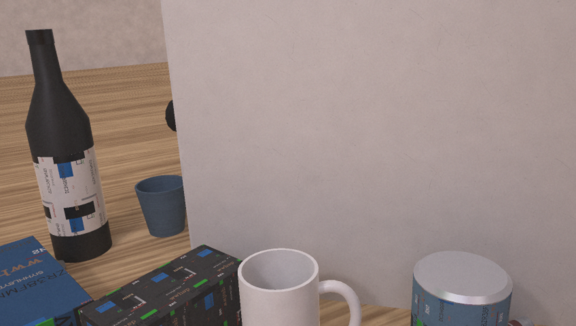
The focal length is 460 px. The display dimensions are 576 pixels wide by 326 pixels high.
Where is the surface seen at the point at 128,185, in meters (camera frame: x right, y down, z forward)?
(-0.310, 0.043, 0.893)

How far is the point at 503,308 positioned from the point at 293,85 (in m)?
0.263

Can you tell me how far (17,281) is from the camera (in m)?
0.478

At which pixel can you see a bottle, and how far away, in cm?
(64, 159), 57.7 cm

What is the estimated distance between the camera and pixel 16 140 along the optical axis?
125.8 cm

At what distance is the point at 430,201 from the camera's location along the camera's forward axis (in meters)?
0.452

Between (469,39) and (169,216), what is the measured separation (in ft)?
1.517

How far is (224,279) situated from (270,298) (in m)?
0.092

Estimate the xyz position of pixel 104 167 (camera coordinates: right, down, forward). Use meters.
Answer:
(-0.400, 0.010, 1.003)

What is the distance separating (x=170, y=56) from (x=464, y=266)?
13.43 inches

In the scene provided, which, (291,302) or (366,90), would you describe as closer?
(291,302)

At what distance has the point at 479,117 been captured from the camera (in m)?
0.416

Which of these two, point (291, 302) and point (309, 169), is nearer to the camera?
point (291, 302)

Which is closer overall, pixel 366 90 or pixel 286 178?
pixel 366 90

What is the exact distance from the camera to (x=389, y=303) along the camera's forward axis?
50.1 centimetres

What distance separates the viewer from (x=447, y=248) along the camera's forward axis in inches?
18.27

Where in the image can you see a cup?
[163, 204]

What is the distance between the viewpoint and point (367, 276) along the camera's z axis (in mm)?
497

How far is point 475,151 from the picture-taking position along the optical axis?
0.426 meters
